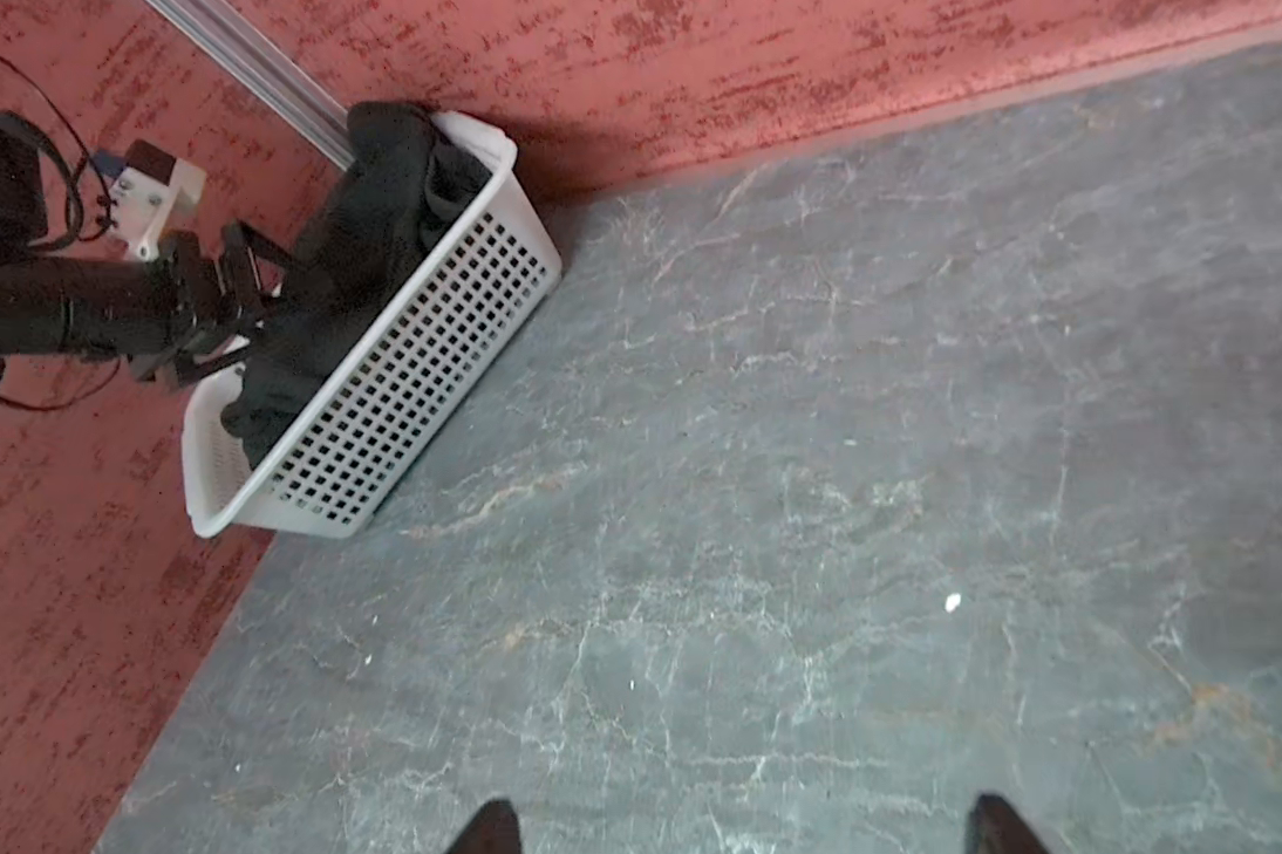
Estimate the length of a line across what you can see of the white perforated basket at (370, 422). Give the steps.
Physical size ≈ 31.4 cm
Opposite edges: (209, 535), (517, 185)
Apparent size = √((517 - 209)² + (535 - 185)²) = 466 px
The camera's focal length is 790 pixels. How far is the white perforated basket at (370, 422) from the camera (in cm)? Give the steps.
Depth = focal length · physical size / apparent size = 790 · 31.4 / 466 = 53.2 cm
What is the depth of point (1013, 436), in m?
0.352
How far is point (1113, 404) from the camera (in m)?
0.332
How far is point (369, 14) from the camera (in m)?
0.662
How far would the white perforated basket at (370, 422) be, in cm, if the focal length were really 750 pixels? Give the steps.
Depth = focal length · physical size / apparent size = 750 · 31.4 / 466 = 50.5 cm
